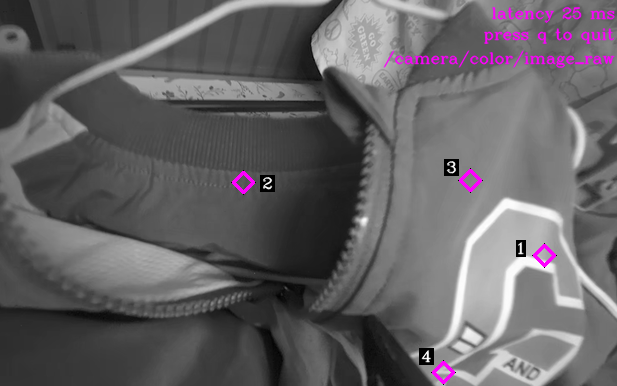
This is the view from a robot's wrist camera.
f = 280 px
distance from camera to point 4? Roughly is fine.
12 cm
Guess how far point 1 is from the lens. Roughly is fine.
11 cm
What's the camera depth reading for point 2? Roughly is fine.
12 cm
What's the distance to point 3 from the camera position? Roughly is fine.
10 cm
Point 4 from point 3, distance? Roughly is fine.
7 cm
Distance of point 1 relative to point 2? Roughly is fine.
11 cm
